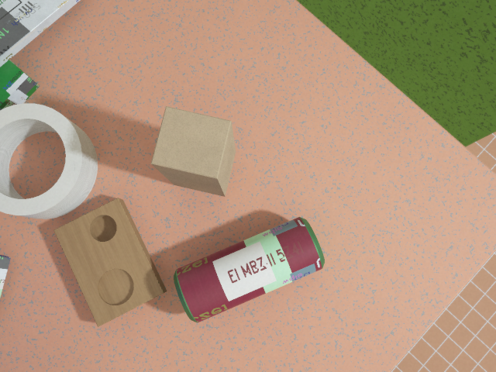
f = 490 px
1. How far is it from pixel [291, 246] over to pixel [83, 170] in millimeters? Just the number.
207
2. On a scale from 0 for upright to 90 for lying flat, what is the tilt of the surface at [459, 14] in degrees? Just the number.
0
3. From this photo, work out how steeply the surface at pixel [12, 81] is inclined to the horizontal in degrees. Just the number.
0
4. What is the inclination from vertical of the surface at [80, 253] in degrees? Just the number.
90
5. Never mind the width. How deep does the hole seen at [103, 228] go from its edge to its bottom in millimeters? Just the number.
13
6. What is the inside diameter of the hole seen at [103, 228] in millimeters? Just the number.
26
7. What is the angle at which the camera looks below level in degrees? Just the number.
82
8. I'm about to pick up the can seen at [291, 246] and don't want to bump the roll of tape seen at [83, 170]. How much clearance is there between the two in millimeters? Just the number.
120
